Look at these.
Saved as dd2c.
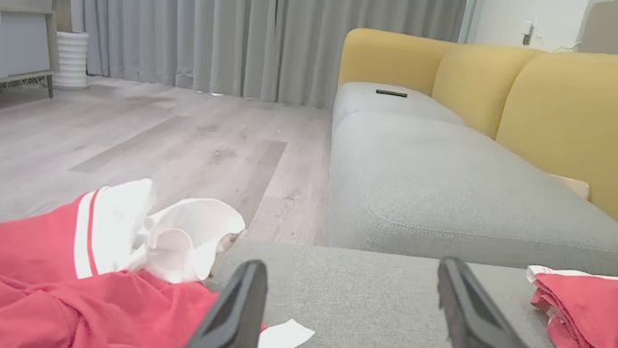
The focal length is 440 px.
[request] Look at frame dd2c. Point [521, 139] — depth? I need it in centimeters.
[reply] From where the picture was taken, point [521, 139] is about 147 cm away.
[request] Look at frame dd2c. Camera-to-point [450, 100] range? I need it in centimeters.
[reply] Seen from the camera, point [450, 100] lies at a depth of 240 cm.
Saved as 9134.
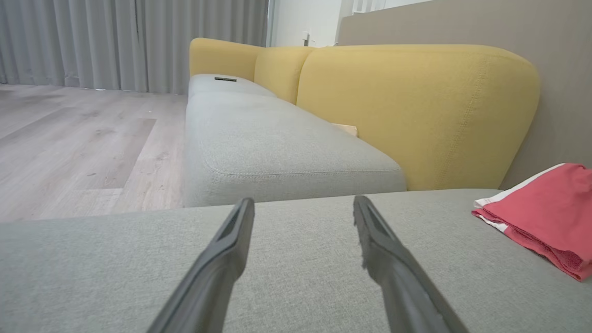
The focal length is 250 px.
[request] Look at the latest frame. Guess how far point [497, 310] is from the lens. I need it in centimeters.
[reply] The z-distance from the camera to point [497, 310] is 20 cm.
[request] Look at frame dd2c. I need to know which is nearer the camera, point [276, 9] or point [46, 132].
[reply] From the camera's viewpoint, the closer of point [276, 9] and point [46, 132] is point [46, 132].
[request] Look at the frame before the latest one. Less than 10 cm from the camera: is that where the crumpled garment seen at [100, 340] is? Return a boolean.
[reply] false
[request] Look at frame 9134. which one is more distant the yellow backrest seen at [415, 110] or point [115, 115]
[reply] When the yellow backrest seen at [415, 110] and point [115, 115] are compared by camera distance, the farther is point [115, 115].
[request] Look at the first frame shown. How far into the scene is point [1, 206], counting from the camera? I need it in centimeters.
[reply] Looking through the camera, point [1, 206] is about 137 cm away.
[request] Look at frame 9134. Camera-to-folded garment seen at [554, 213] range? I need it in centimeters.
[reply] The folded garment seen at [554, 213] is at a depth of 32 cm.
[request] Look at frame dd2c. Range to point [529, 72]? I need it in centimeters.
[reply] Seen from the camera, point [529, 72] lies at a depth of 154 cm.
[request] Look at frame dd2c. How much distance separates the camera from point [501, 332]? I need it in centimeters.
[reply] Point [501, 332] appears at a camera distance of 8 cm.
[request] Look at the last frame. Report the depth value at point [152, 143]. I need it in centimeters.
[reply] Along the camera's viewing axis, point [152, 143] is 155 cm out.
